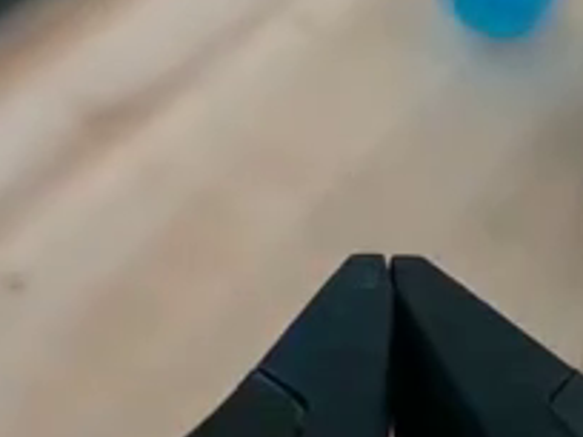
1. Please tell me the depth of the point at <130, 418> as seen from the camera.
The range from the camera to the point at <130, 418> is 0.400 metres.
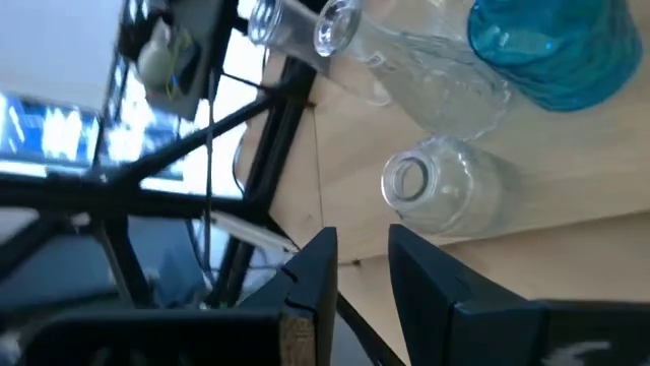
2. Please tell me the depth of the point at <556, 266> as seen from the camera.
The range from the camera to the point at <556, 266> is 0.243 metres.
